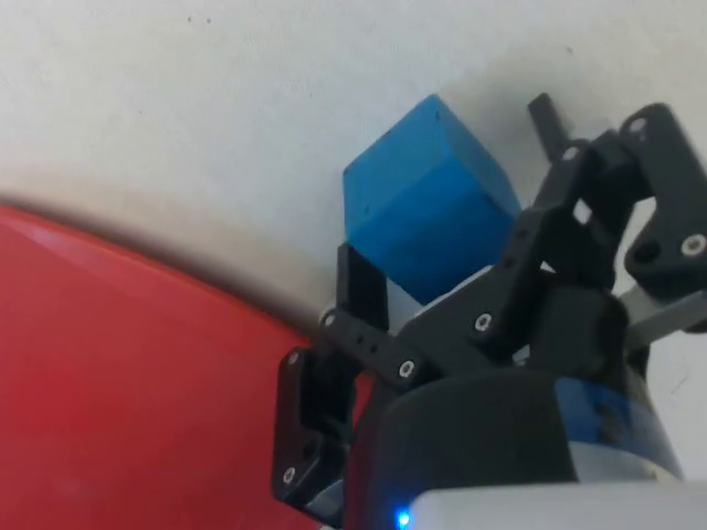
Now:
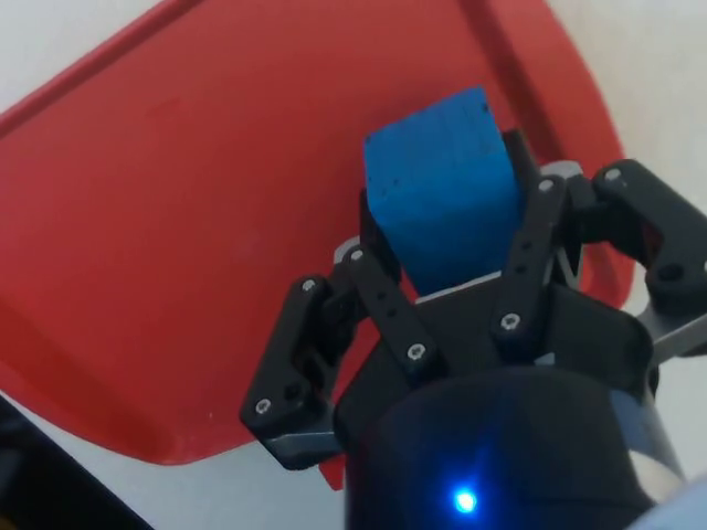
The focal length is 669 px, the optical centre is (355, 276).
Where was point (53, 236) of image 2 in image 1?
out of view
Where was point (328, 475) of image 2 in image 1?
out of view
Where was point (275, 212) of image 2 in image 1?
[76, 456]
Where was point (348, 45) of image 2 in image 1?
[40, 327]
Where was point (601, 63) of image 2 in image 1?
[269, 267]
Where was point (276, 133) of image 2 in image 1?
[31, 403]
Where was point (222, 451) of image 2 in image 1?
out of view
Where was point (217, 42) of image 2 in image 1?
out of view
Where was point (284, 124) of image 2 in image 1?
[33, 395]
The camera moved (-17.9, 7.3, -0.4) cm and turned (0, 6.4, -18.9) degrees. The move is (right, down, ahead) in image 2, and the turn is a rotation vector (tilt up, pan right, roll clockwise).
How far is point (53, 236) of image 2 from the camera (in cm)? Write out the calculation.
Match in image 1: out of view, so can't triangulate
Estimated depth ~ 38.9 cm
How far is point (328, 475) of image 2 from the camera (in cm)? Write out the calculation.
Match in image 1: out of view, so can't triangulate
Estimated depth ~ 46.4 cm
